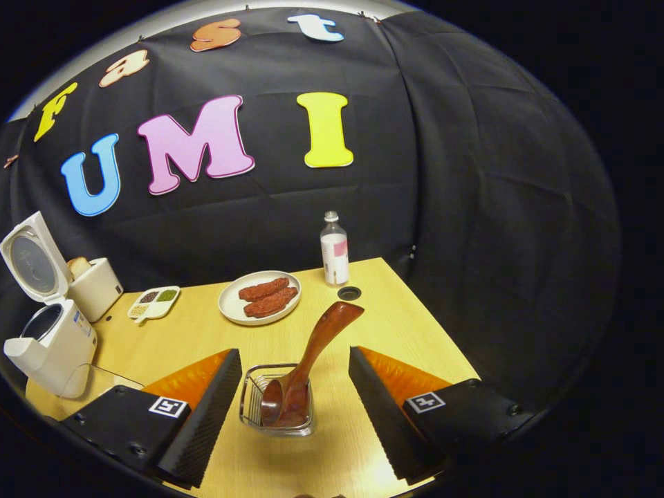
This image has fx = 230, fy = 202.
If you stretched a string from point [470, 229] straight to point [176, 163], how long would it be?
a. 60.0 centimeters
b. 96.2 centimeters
b.
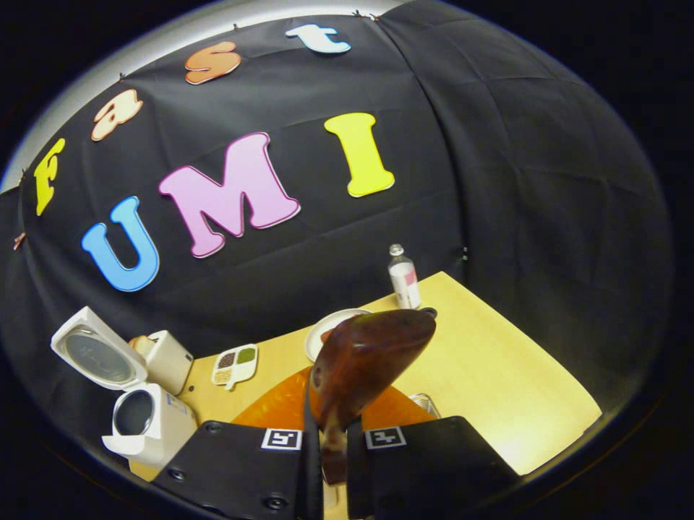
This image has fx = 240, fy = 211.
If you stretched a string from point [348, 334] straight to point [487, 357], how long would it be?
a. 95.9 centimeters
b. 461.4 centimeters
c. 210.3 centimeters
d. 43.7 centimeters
d.
